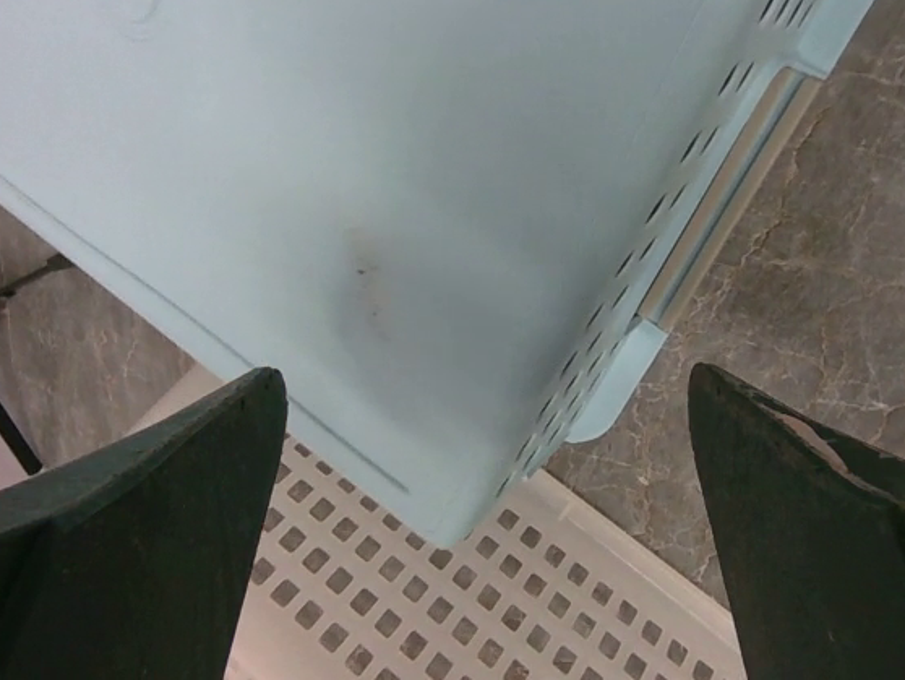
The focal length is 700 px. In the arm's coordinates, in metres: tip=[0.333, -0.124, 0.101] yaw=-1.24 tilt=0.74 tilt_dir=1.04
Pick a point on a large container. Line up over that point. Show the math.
Large container: at (388, 127)
Spot straight below the gripper: (493, 372)
Error right in the image ≈ -0.024 m
Error up in the image ≈ 0.051 m
Image right, in the arm's axes = (cos(yaw), sin(yaw)) = (cos(-1.24), sin(-1.24)) = (0.325, -0.946)
Image up, in the arm's axes = (-sin(yaw), cos(yaw)) = (0.946, 0.325)
Move = error right · image right + error up · image up = -0.024 · (0.325, -0.946) + 0.051 · (0.946, 0.325) = (0.040, 0.039) m
New position = tip + move = (0.333, -0.124) + (0.040, 0.039) = (0.373, -0.085) m
Distance to move = √(0.040² + 0.039²) = 0.056 m
Lined up before the move (within 0.02 m)? 0.056 ≥ 0.02, so no
